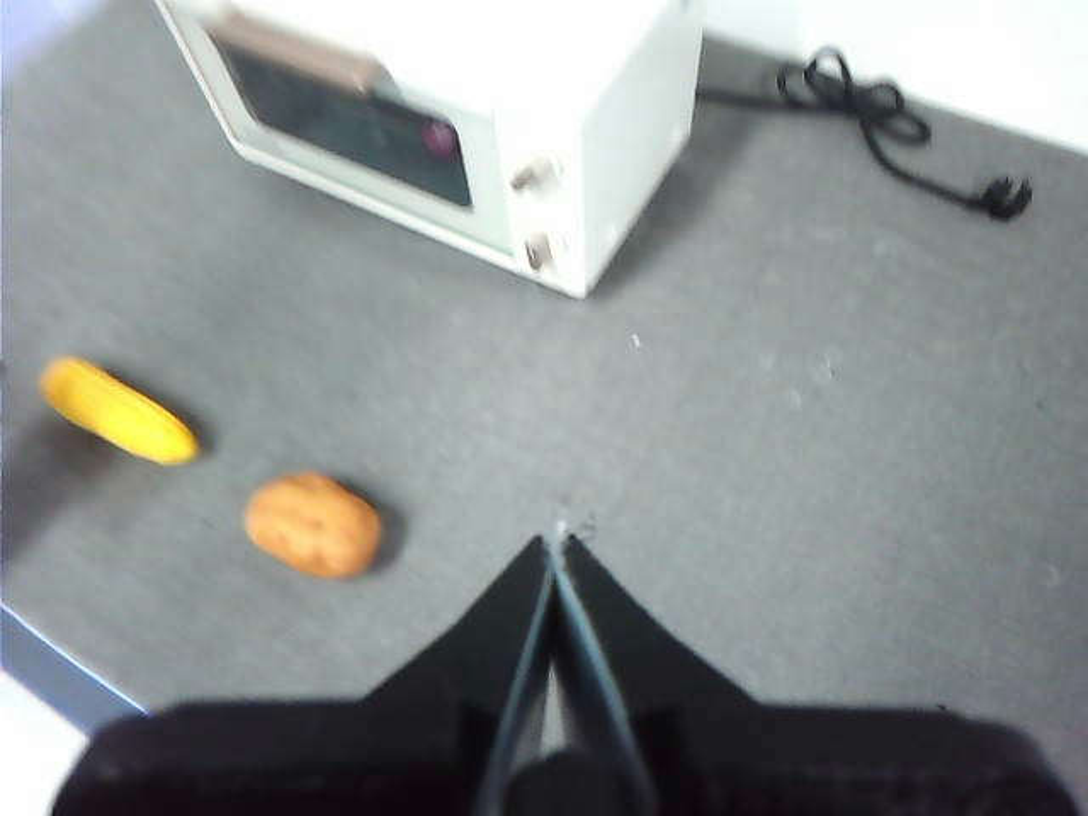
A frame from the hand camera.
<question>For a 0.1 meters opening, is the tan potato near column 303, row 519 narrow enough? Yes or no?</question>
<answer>Yes</answer>
